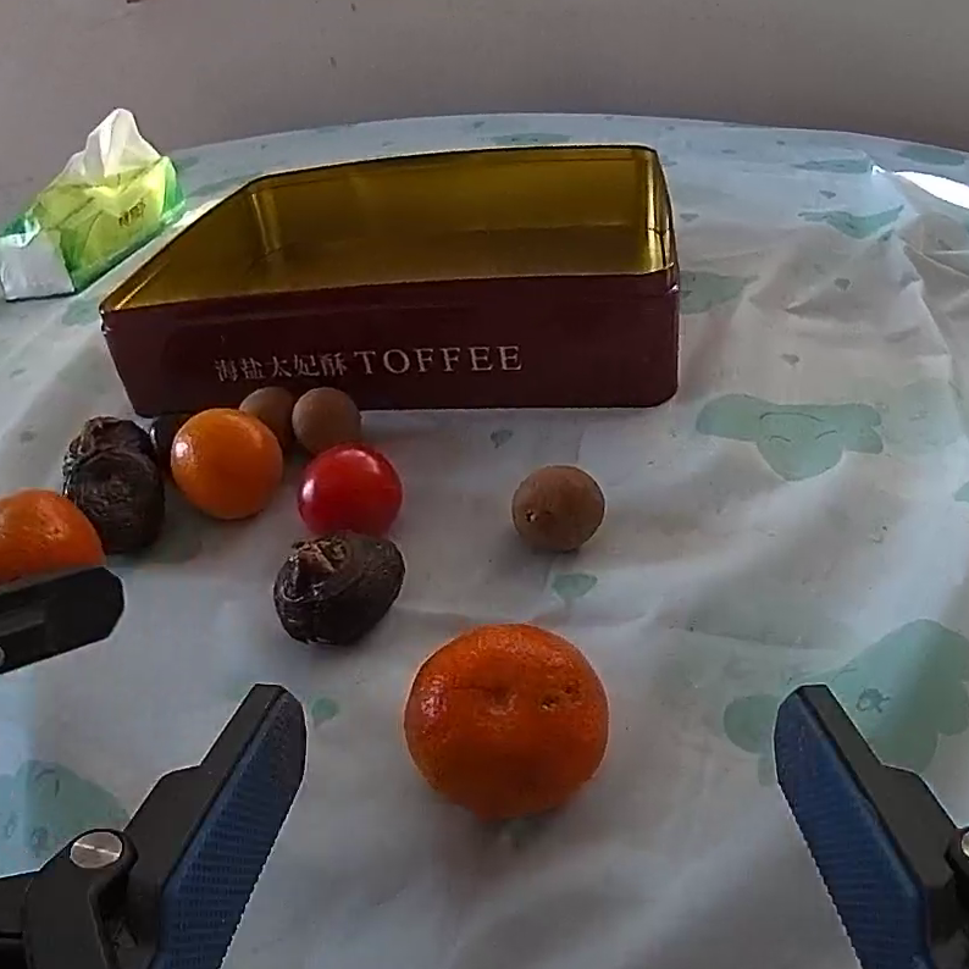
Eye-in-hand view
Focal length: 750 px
Query: How much jaw opening does the dark brown fruit at pixel (336,583) require? I need it in cm.
Result: 3.3cm.
Query: Checking: how far is the red tomato from my camera right now? I need it in cm.
Result: 20.9cm.
Query: Depth reading at the dark brown fruit at pixel (336,583)? I need it in cm.
Result: 18.7cm.
